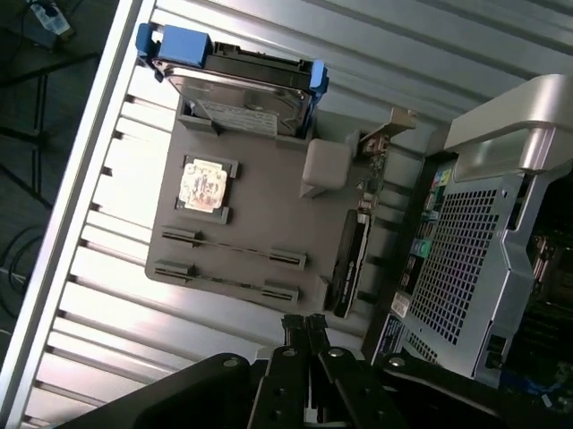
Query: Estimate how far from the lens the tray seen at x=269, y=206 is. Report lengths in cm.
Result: 36 centimeters
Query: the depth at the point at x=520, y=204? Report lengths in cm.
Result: 22 centimeters
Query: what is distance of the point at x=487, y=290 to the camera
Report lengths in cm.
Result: 22 centimeters
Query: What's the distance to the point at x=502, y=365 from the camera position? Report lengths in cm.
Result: 20 centimeters
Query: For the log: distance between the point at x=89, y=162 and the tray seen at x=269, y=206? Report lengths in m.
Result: 0.20 meters
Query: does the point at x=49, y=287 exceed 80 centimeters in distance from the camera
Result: Nope
